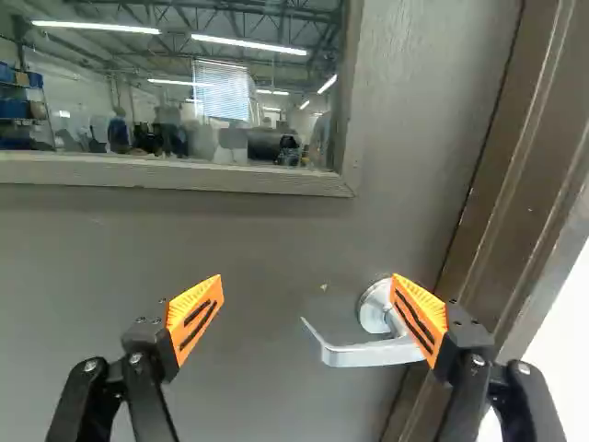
Please report the distance between the lens and the round plate at [370, 309].
~0.281 m

Please verify whether the lens is less than 0.1 m from the spot at [321, 240].
no

Can you estimate how far the spot at [274, 256] is from the spot at [508, 308]?
~0.242 m

Give me the depth of the spot at [517, 94].
~0.196 m

How far does the spot at [508, 308] lie from the point of view of this shot?
~0.211 m

